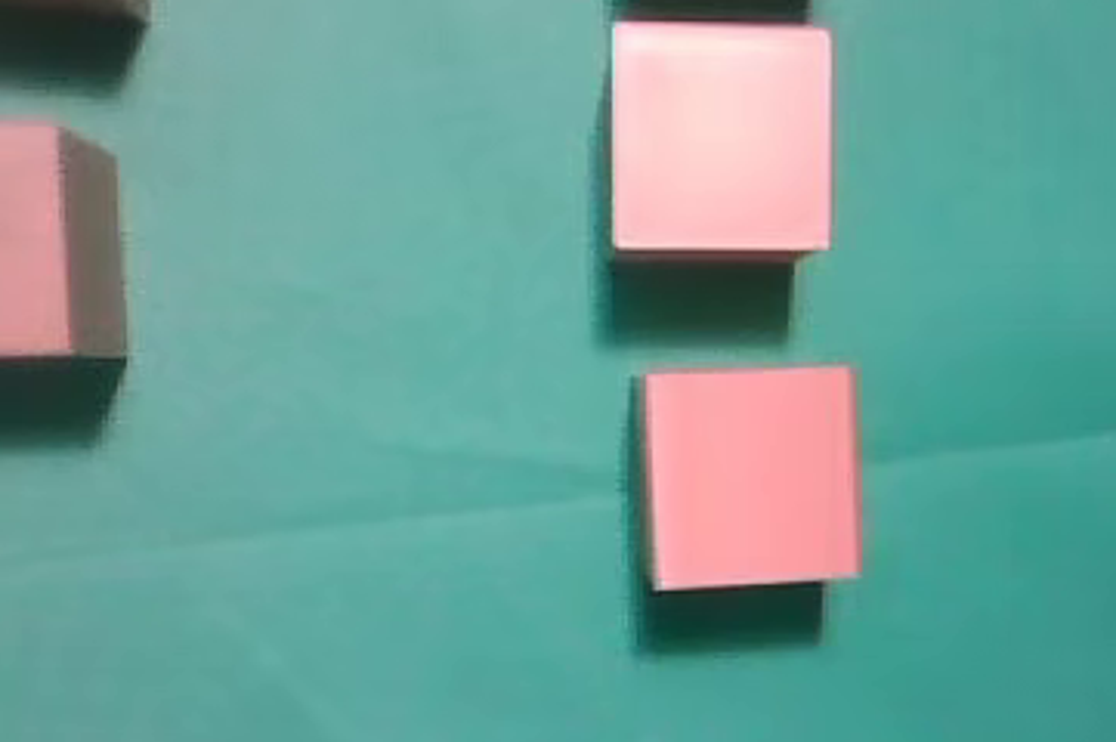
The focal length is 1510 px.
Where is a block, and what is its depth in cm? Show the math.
Location: (718, 106)
Opposite edges: (723, 26), (723, 258)
Apparent span = 258 − 26 = 232 px
Physical span ≈ 3.1 cm
Distance from the camera = focal length × physical span / apparent span = 1510 × 3.1 / 232 = 20.2 cm
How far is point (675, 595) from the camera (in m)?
0.24
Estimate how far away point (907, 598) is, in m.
0.24
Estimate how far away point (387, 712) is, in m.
0.23
